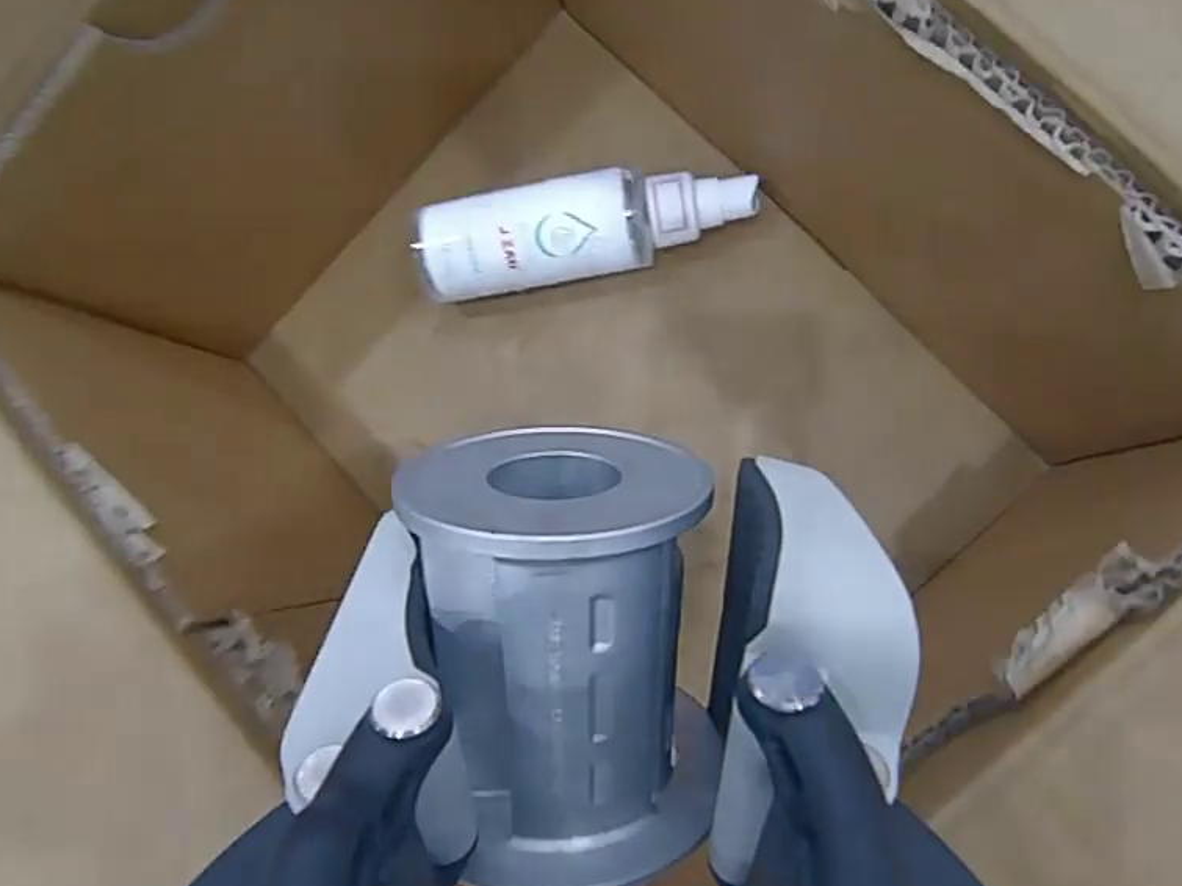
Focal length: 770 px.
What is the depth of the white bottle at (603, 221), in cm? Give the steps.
Real size ≈ 13.9 cm
Edge pixels: (416, 256), (757, 193)
Size in the image = √((757 − 416)² + (256 − 193)²) = 347 px
Distance from the camera = focal length × real size ÷ size in the image = 770 × 13.9 ÷ 347 = 30.8 cm
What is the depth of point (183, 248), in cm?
29.4
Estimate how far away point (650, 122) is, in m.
0.328
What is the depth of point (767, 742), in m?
0.084
